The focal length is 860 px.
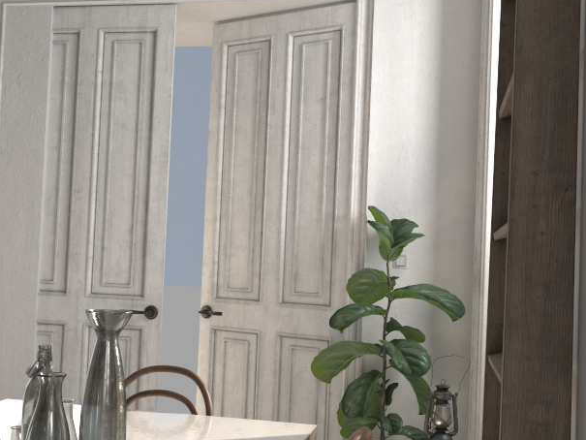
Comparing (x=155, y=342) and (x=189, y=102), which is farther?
(x=189, y=102)

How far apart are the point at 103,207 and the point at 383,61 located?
1.85m

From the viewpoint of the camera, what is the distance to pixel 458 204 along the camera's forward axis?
4720mm

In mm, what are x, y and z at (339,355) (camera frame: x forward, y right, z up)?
(4528, 243, -711)

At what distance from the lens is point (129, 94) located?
202 inches

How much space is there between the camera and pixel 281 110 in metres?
5.13

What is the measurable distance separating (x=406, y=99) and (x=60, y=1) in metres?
2.18

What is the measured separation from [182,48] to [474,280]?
42161mm

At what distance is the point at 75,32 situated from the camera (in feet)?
17.0

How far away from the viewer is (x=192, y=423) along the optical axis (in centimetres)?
270

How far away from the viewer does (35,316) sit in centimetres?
509

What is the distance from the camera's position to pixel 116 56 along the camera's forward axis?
5.15m

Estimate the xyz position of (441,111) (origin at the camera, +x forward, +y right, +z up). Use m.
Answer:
(4.77, 0.81, 0.59)

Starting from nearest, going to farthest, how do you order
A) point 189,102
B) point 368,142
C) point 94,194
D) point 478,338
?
1. point 478,338
2. point 368,142
3. point 94,194
4. point 189,102

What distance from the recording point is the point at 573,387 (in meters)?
1.37

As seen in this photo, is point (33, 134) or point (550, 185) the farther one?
point (33, 134)

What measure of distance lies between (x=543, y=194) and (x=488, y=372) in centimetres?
59

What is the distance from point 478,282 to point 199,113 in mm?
42486

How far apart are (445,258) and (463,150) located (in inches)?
23.4

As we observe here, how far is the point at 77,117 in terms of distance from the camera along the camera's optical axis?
5141mm

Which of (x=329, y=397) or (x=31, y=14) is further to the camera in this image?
(x=31, y=14)

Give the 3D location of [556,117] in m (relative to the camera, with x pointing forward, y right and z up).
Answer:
(1.37, 0.41, 0.16)

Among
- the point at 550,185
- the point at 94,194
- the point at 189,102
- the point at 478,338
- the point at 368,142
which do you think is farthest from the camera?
the point at 189,102
